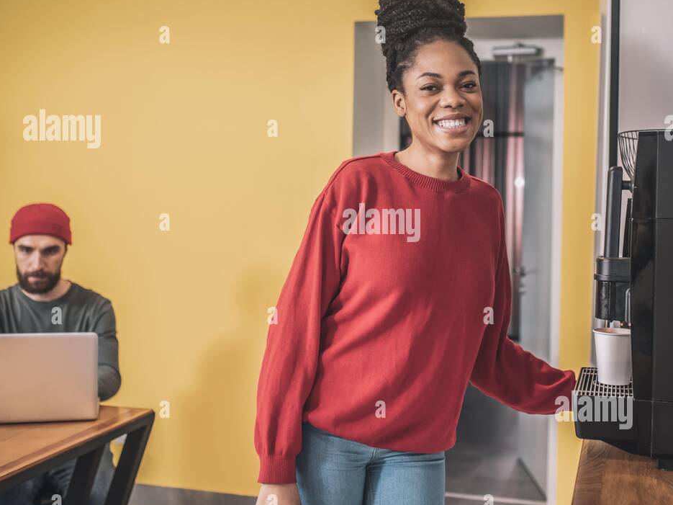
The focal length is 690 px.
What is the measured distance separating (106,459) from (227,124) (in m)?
1.30

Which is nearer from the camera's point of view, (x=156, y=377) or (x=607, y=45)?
(x=607, y=45)

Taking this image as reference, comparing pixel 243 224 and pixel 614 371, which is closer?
pixel 614 371

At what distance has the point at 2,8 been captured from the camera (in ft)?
10.1

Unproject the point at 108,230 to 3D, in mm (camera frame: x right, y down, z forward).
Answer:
(-942, -89, 2926)

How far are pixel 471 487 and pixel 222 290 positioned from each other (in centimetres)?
134

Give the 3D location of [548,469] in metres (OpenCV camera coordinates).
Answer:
(0.82, 0.83, 2.60)

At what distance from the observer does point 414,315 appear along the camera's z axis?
1.13 m

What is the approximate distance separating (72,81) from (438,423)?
2.43 metres

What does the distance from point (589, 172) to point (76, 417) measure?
1.78 m

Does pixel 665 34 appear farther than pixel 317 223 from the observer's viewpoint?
Yes

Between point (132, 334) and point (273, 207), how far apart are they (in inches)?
31.8

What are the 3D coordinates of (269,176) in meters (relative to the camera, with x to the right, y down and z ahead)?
(-0.26, -0.30, 2.70)

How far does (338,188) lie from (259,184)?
5.25 feet

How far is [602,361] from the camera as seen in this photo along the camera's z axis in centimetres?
113

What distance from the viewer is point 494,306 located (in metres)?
1.31

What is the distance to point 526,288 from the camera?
10.2ft

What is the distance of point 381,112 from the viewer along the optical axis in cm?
275

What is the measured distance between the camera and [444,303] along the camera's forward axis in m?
1.16

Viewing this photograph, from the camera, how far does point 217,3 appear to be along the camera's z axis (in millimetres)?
2747

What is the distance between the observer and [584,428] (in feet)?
3.21

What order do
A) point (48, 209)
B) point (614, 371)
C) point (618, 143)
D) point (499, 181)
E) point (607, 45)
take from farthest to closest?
point (499, 181) → point (48, 209) → point (607, 45) → point (618, 143) → point (614, 371)

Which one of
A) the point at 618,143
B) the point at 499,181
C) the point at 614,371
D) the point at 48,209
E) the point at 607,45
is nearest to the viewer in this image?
the point at 614,371
